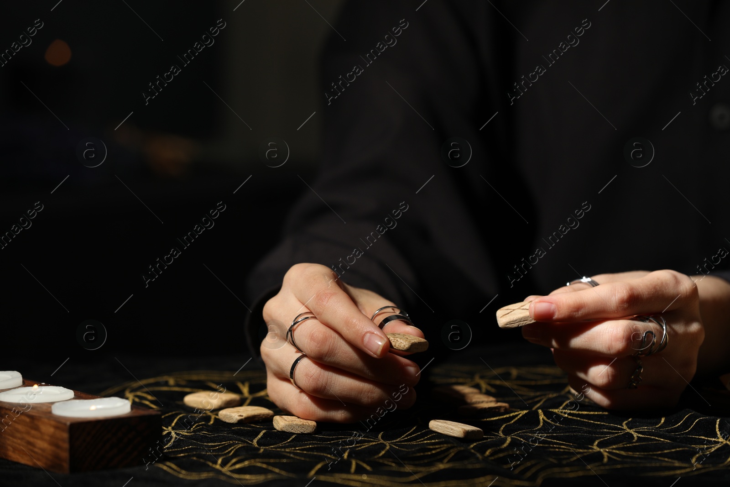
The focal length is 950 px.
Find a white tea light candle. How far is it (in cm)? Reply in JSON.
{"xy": [92, 407], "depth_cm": 44.8}
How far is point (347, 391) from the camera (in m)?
0.52
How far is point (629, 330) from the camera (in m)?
0.52
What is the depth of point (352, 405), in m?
0.53
